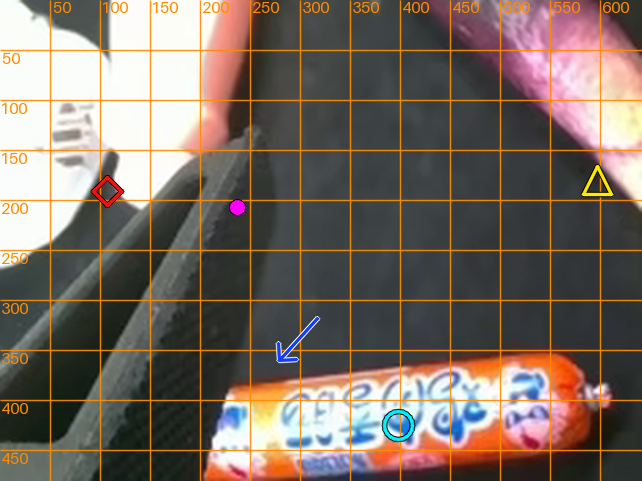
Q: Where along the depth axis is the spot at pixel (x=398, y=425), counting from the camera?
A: roughly 246mm
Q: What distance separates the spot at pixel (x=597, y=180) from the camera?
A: roughly 261mm
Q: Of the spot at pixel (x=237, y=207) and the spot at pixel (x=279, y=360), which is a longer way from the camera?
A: the spot at pixel (x=279, y=360)
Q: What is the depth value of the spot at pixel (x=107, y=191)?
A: roughly 360mm
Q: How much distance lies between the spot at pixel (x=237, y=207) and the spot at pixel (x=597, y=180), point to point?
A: roughly 172mm
